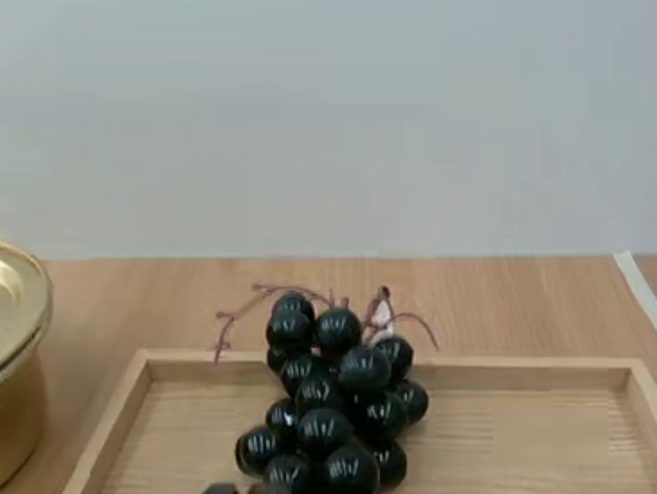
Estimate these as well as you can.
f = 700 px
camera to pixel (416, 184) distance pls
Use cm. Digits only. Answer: 47.0
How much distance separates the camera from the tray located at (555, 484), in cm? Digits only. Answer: 29.2
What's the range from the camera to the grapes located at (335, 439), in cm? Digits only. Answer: 25.7
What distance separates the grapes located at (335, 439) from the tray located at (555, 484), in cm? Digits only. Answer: 10.6
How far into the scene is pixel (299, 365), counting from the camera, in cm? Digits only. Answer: 30.2
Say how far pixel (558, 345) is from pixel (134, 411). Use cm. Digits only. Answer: 23.6
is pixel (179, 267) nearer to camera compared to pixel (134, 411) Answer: No
